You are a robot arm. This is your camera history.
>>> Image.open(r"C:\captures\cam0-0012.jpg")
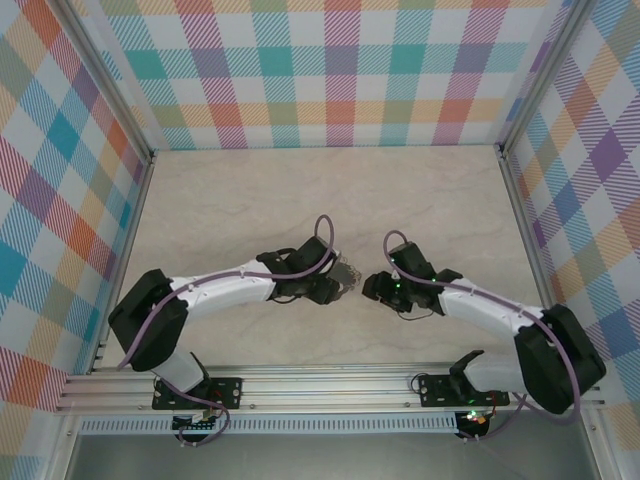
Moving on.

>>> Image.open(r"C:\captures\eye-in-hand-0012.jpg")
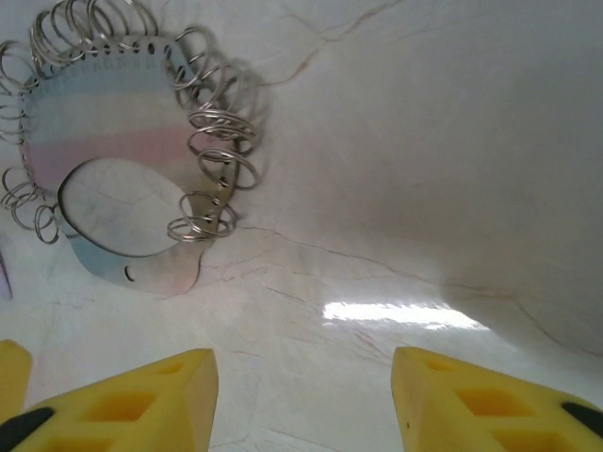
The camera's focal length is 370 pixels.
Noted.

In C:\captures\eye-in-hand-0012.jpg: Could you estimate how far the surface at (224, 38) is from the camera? Roughly 12.7 centimetres.
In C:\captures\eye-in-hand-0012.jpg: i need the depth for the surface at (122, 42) Roughly 15.4 centimetres.
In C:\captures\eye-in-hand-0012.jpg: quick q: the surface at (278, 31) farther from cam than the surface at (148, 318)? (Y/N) N.
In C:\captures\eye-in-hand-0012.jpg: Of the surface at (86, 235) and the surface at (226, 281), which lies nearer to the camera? The surface at (226, 281).
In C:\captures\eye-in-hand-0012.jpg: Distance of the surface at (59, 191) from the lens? Roughly 21.6 centimetres.
